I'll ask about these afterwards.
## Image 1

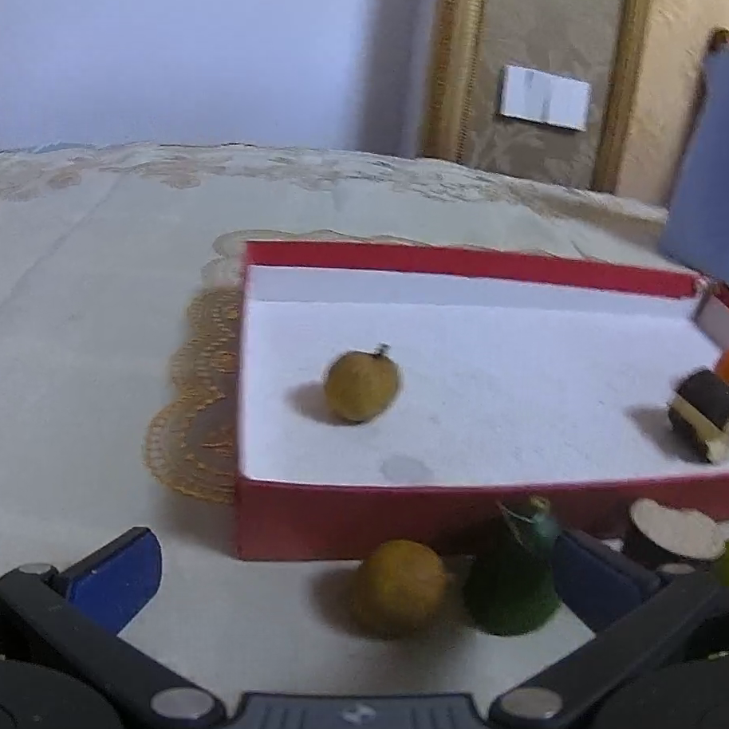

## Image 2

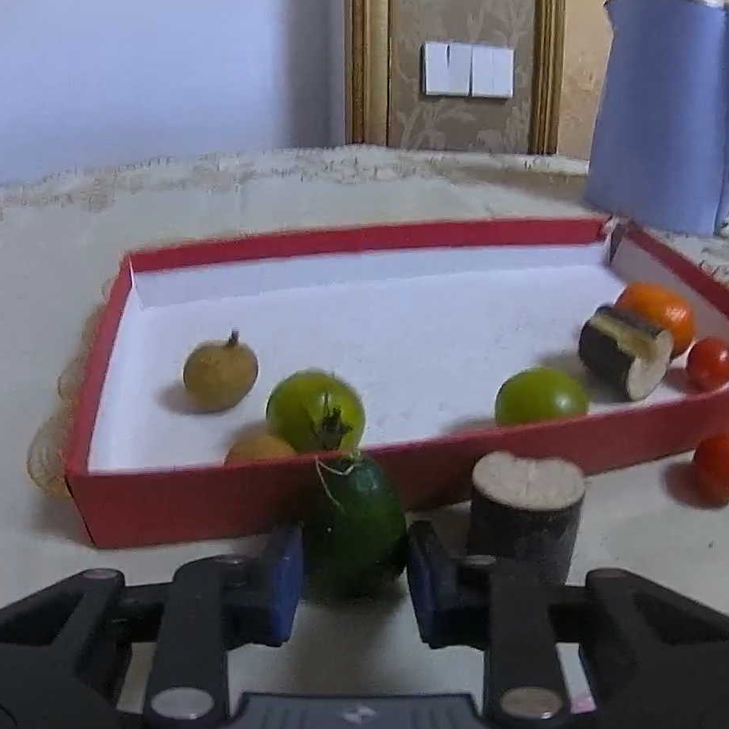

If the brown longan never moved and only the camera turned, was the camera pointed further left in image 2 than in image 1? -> no
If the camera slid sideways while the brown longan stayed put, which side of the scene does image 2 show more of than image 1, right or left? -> right
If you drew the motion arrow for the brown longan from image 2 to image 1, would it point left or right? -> right
